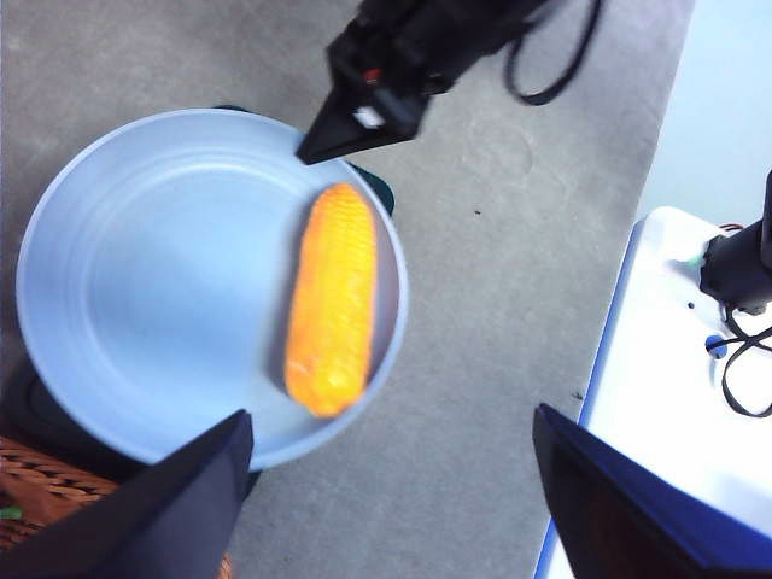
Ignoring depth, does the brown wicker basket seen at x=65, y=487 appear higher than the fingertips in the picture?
no
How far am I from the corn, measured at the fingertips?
0.200m
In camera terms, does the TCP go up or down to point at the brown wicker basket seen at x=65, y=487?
down
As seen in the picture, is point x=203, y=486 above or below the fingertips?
below
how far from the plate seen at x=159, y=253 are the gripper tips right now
0.255m
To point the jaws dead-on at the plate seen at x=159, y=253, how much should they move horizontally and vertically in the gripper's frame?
left: 0.142m; down: 0.024m
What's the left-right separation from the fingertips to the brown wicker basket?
left: 0.170m
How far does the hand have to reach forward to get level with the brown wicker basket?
0.125m
